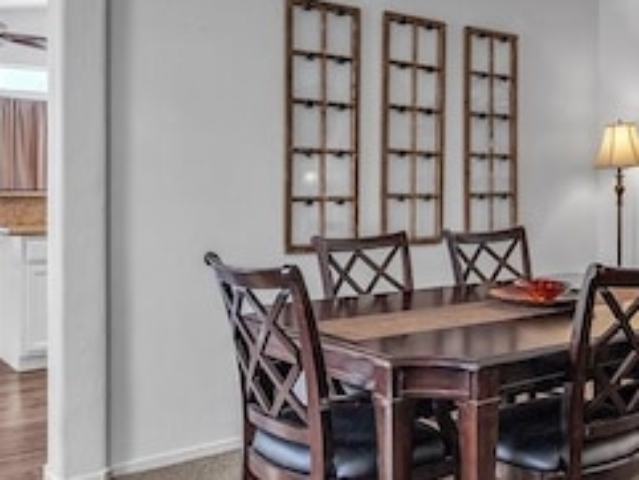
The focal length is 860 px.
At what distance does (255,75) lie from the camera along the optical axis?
399 cm

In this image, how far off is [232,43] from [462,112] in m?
1.43

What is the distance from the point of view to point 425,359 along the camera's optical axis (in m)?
2.17

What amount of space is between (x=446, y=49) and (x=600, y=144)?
1.33 metres

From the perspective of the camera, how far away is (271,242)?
409 cm

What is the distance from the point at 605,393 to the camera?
2323mm

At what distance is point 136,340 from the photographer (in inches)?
149

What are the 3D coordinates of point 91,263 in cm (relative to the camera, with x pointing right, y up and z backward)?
(-89, -9, -361)

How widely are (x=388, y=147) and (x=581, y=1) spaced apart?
1.77 m

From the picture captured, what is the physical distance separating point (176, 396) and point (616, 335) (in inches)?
85.7

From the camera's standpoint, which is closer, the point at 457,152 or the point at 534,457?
the point at 534,457

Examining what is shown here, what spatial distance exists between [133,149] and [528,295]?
1773 mm

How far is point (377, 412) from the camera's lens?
7.37 ft

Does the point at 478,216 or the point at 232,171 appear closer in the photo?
the point at 232,171

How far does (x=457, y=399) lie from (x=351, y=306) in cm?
93

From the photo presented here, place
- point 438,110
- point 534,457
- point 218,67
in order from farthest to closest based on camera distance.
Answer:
1. point 438,110
2. point 218,67
3. point 534,457

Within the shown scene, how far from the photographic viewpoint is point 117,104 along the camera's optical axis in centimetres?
368

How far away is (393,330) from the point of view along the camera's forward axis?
8.49ft

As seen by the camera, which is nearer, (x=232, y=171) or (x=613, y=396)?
(x=613, y=396)

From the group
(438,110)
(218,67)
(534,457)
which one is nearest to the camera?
(534,457)

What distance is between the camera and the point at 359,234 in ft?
14.4

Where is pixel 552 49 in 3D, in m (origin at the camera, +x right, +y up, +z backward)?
(1.42, 1.16, -5.04)

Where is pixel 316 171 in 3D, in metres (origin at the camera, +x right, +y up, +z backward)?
(0.00, 0.34, -4.23)
